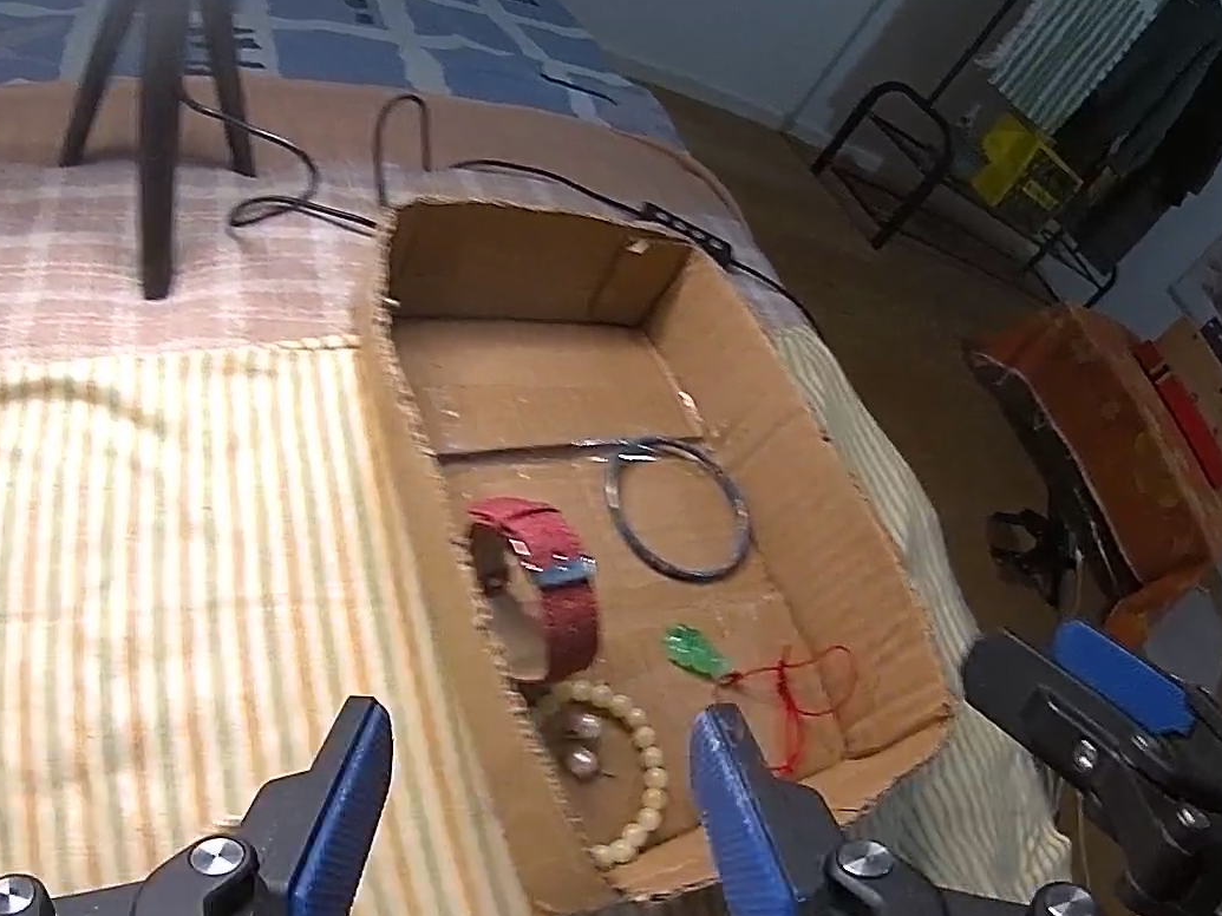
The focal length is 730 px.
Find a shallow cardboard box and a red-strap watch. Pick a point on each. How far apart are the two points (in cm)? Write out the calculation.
Shallow cardboard box: at (510, 328), depth ≈ 33.7 cm
Red-strap watch: at (556, 642), depth ≈ 20.5 cm
Offset across the image ≈ 12.9 cm
Depth offset = 33.7 − 20.5 = 13.2 cm
Distance = √(offset across the image² + depth offset²) = √(12.9² + 13.2²) = 18.5 cm
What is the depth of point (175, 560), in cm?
22.3
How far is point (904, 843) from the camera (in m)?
0.29
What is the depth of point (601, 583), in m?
0.28
